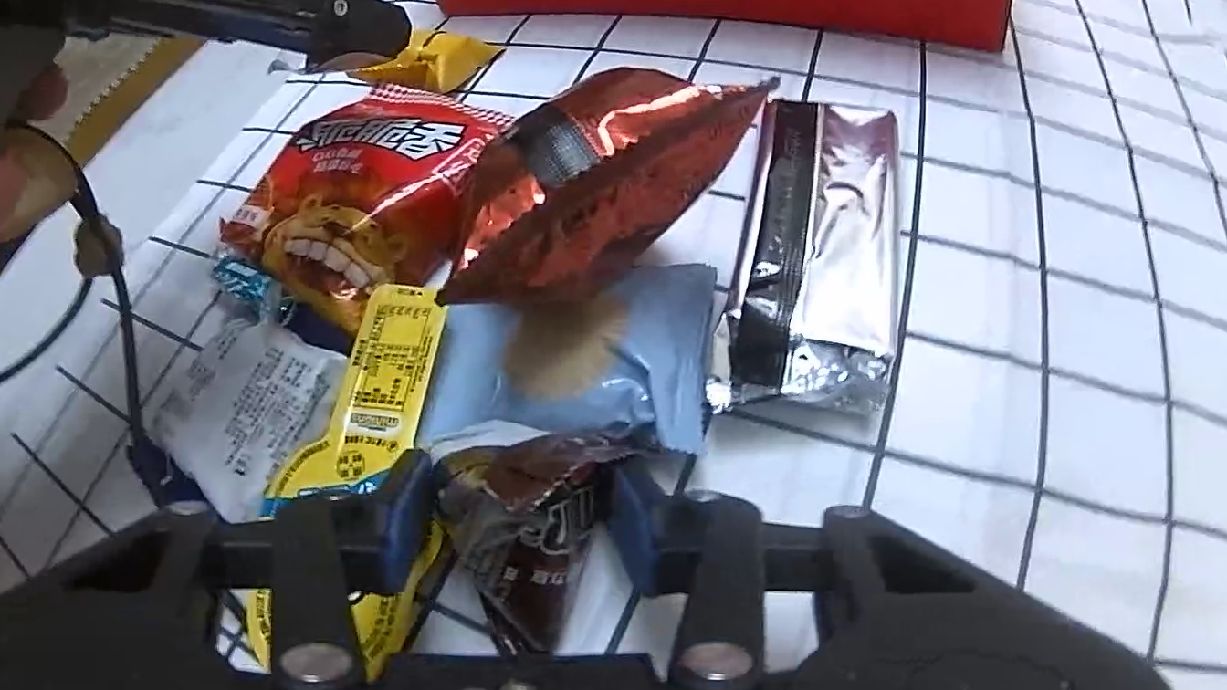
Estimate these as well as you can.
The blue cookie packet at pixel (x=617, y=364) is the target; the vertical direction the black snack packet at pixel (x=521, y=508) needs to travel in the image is up.
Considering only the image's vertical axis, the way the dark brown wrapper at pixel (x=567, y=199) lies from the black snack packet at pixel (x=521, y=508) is up.
